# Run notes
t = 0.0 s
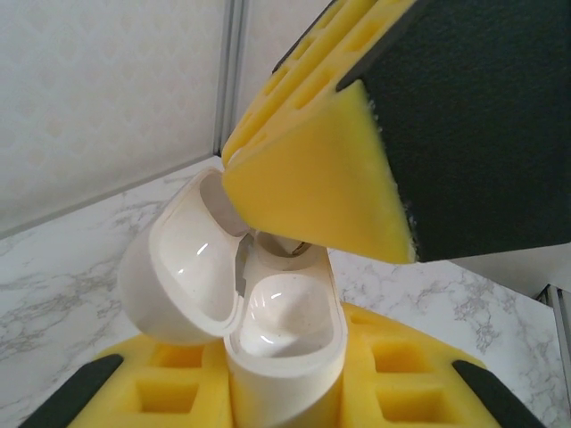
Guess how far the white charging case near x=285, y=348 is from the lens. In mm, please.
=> 60 millimeters
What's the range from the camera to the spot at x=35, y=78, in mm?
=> 452 millimeters
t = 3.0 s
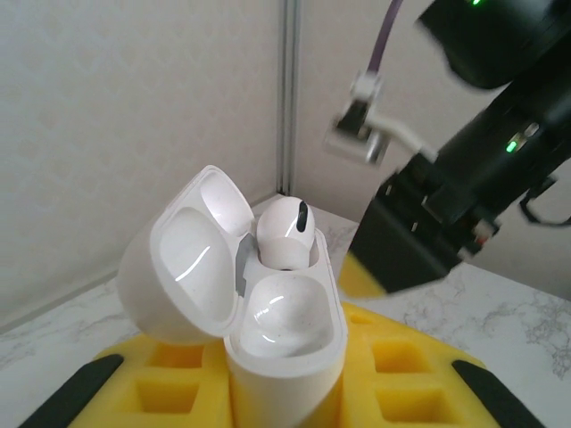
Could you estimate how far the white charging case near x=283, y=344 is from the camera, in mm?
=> 61 millimeters
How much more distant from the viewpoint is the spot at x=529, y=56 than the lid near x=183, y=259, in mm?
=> 122 millimeters
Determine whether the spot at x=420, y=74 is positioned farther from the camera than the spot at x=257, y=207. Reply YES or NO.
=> NO
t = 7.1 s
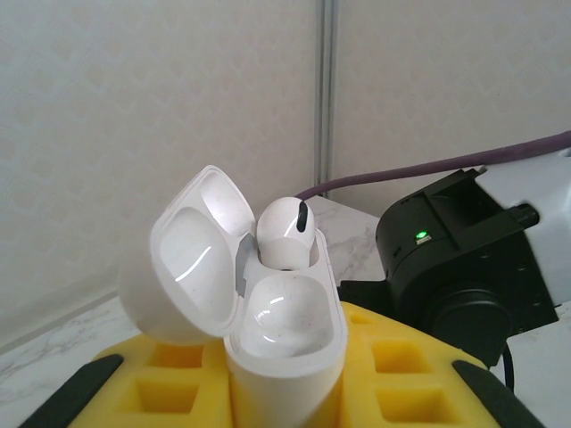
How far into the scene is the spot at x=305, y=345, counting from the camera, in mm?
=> 63 millimeters
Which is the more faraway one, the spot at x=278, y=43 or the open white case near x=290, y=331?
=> The spot at x=278, y=43
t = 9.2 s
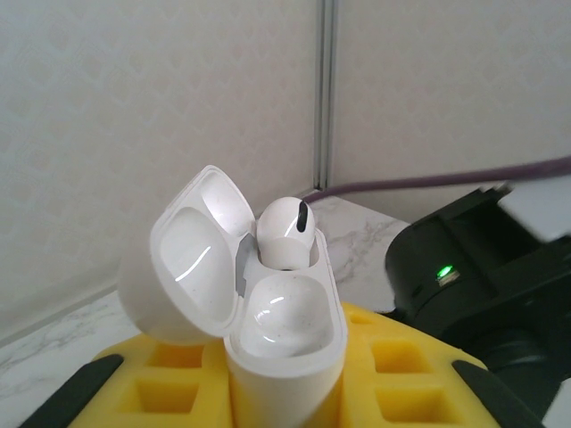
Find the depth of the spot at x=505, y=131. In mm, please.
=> 627 millimeters
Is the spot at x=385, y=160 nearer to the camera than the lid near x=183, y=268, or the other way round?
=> The lid near x=183, y=268
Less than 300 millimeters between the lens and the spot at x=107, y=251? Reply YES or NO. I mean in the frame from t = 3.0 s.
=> NO
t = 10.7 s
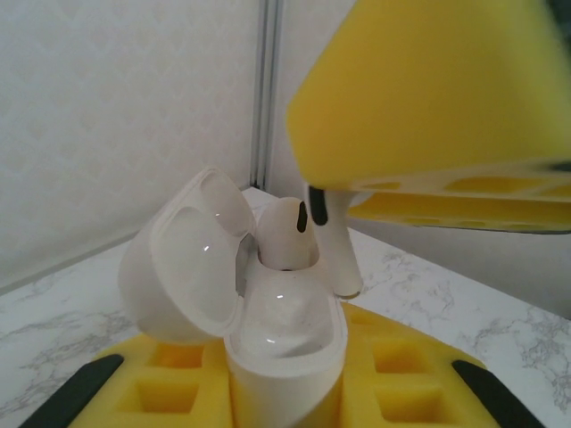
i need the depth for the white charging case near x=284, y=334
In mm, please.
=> 66 millimeters
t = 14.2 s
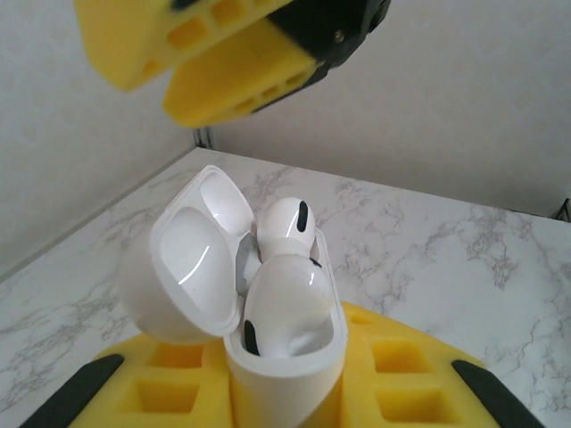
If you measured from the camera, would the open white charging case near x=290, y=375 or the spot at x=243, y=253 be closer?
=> The open white charging case near x=290, y=375
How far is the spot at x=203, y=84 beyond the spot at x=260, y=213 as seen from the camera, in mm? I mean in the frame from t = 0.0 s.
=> 665 millimeters
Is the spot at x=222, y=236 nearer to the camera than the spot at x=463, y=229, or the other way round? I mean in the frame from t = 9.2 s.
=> The spot at x=222, y=236
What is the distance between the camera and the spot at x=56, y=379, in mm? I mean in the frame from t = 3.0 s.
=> 414 millimeters
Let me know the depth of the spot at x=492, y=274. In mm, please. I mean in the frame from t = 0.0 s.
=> 662 millimeters
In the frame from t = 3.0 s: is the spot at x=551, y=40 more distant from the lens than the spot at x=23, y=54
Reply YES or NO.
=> NO
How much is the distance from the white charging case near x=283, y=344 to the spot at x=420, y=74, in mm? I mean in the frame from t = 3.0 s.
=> 702 millimeters
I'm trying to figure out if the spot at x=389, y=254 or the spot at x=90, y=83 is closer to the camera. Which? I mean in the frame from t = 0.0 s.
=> The spot at x=389, y=254
